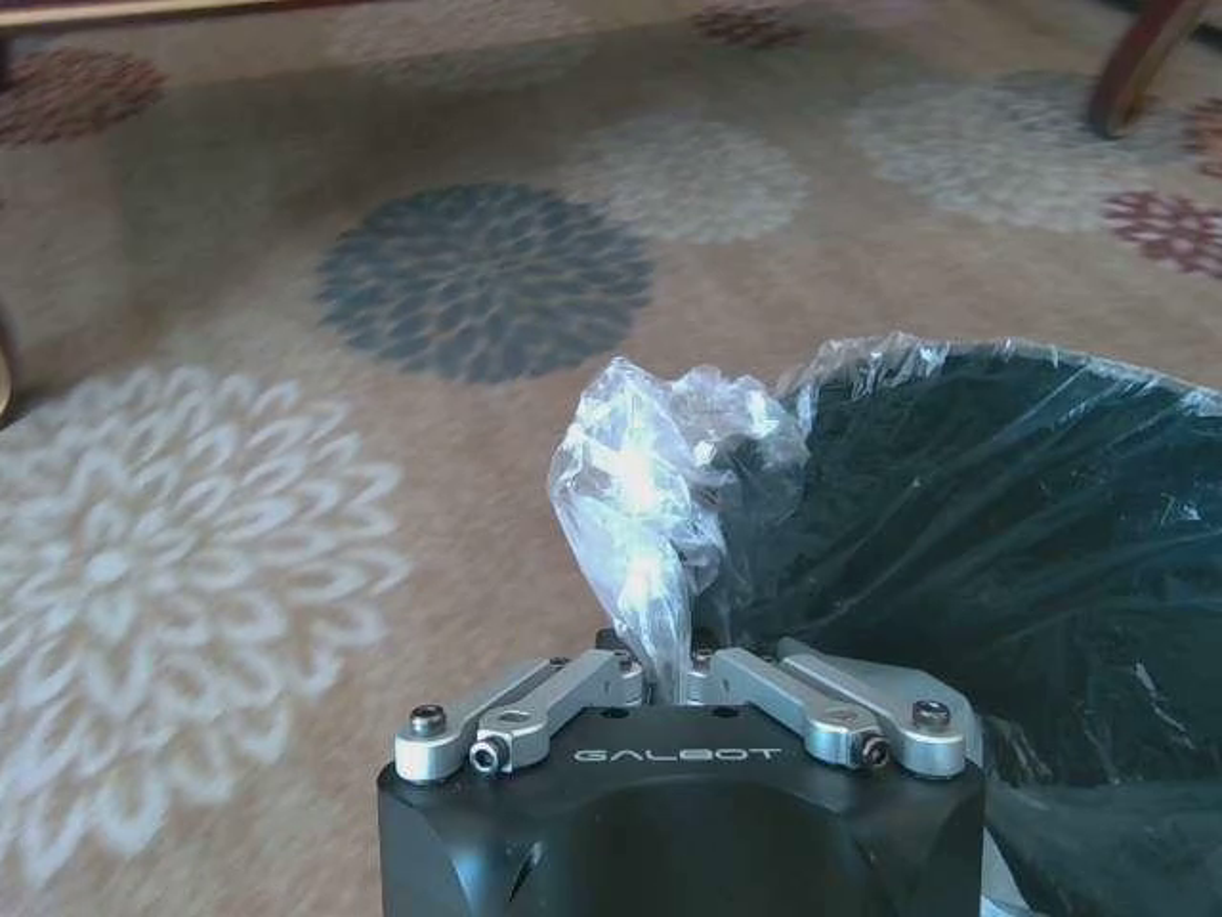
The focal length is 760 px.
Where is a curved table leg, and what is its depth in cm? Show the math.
Location: (1127, 104)
Edge pixels: (1117, 44), (1158, 70)
Apparent span = √((1158 - 1117)² + (70 - 44)²) = 49 px
True span ≈ 7.0 cm
Distance from the camera = focal length · true span / apparent span = 760 · 7.0 / 49 = 108.6 cm
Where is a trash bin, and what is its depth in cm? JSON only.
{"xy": [990, 516], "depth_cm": 22.9}
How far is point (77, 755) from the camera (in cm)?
48.8
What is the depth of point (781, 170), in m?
1.045
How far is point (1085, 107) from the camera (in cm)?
124.8
